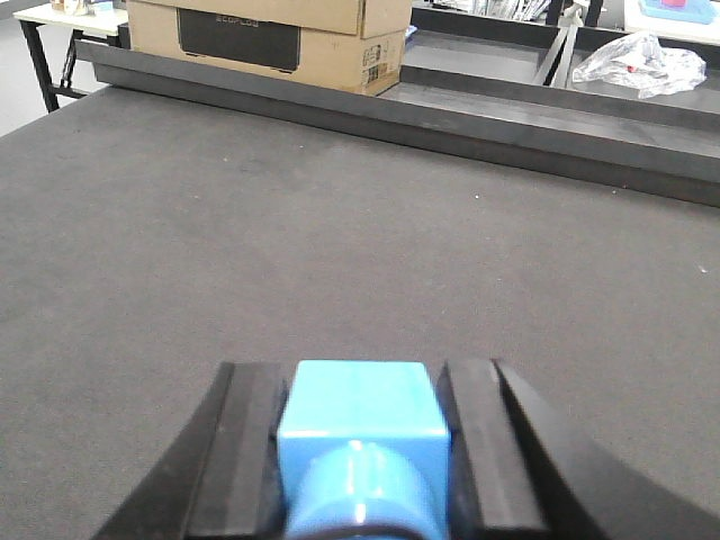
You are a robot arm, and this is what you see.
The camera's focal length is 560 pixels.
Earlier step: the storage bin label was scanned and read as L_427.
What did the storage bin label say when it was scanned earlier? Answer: L_427
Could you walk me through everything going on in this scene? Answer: Dark gripper fingers at the bottom of the view are on either side of a bright blue block, above a wide, dark grey surface. Beyond the raised dark edge of that surface are a cardboard box and a crumpled clear plastic bag. A pale-topped table with dark legs stands in the upper left corner.
From where the camera is, is the light blue block at (361, 412) the more distant one compared to the spot at (284, 110)? Answer in JSON. Answer: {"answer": false}
distance camera the point at (338, 224)
(Unit: m) Answer in JSON. Answer: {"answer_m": 0.777}
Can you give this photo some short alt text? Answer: A blue block between two dark gripper fingers above a dark grey surface.
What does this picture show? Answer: It shows a gripper's dark fingers around a bright blue block over a flat, dark grey surface, with a cardboard box and a plastic bag in the background.
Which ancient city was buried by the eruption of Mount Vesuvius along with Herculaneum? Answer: Pompeii
Give me the direct distance from the light blue block at (361, 412) to the point at (338, 224). (Unit: m) Answer in JSON. Answer: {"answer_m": 0.683}
